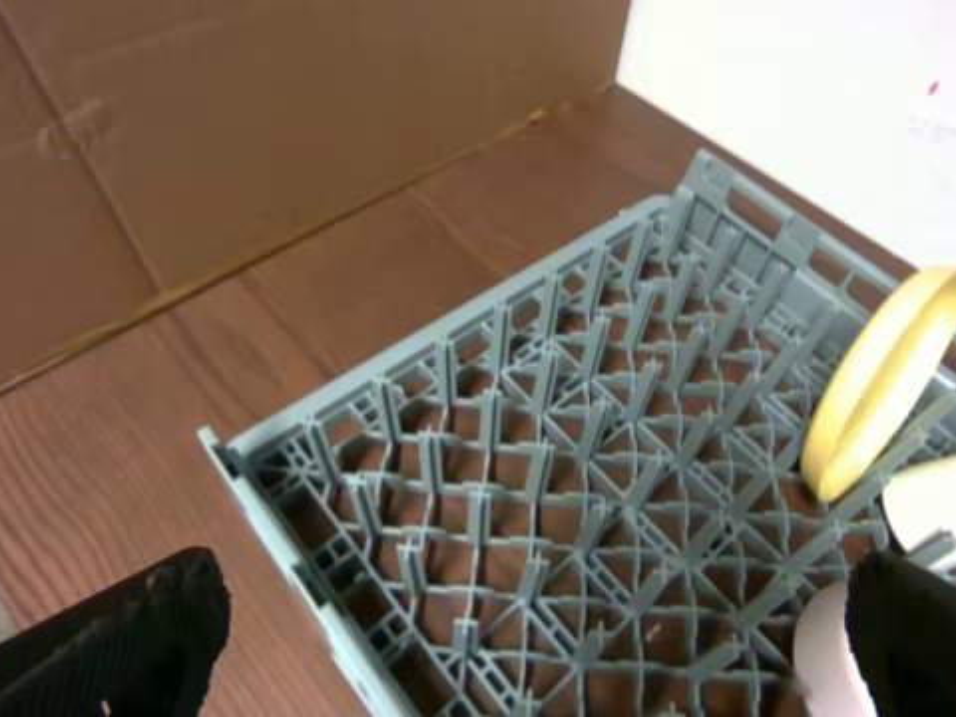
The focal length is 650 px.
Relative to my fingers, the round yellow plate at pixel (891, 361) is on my right.
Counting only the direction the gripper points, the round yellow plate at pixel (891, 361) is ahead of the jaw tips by 30.7 centimetres.
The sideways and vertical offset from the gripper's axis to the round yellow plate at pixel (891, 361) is 23.6 centimetres to the right and 11.4 centimetres down.
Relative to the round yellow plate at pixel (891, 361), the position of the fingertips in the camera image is lower.
